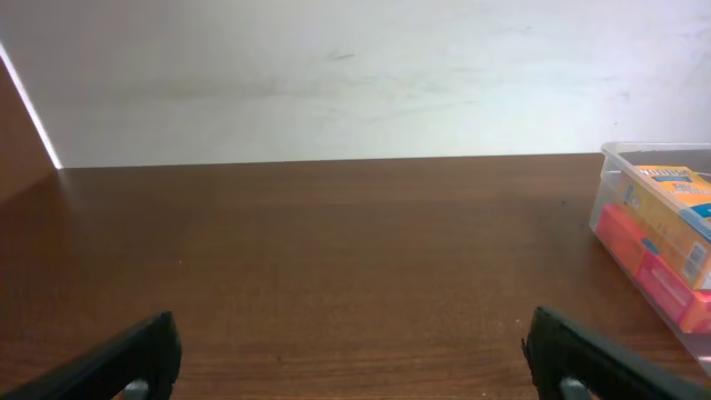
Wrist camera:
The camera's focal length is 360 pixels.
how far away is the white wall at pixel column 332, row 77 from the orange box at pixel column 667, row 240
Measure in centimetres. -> ~46.8 centimetres
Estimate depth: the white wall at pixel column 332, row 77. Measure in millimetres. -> Around 576 millimetres.
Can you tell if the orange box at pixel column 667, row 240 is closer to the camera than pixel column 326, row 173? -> yes
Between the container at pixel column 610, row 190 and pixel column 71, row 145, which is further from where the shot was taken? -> I'd go with pixel column 71, row 145.
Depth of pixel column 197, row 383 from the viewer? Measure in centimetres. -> Around 27.1 centimetres.
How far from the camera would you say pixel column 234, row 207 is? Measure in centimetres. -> Estimated at 51.1 centimetres.
